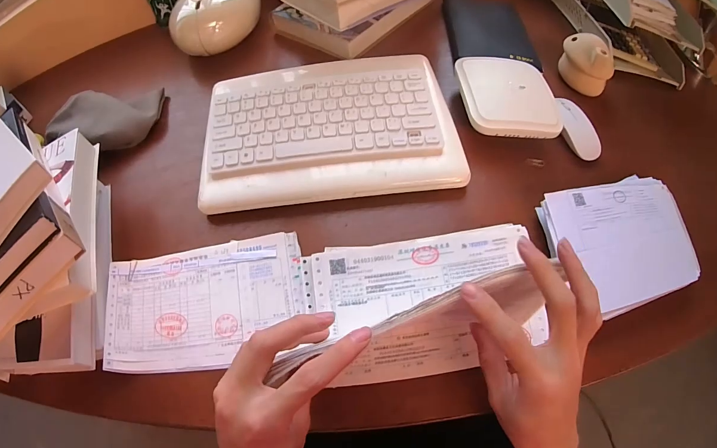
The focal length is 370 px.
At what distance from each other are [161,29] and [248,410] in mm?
763

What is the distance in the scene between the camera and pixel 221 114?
0.43m

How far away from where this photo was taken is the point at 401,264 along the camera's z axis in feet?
1.25

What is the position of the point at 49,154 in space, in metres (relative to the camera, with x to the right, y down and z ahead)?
(-0.377, -0.096, 0.332)

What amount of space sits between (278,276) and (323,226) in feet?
0.24

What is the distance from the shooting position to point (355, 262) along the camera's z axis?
1.249 feet

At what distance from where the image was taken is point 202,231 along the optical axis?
41.6 cm

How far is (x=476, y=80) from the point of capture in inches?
17.46

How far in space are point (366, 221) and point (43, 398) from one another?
19.73 inches

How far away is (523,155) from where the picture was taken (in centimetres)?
45.1

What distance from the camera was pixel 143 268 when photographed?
386mm

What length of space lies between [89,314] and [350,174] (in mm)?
338

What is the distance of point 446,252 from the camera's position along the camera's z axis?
386 mm

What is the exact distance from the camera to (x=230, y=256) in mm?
394

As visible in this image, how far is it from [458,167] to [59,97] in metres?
0.81

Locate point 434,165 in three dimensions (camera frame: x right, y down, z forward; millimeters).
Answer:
(88, -67, 413)

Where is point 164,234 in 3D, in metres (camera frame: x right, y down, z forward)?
(-0.245, 0.012, 0.422)

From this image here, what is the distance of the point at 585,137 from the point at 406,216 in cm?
29.6
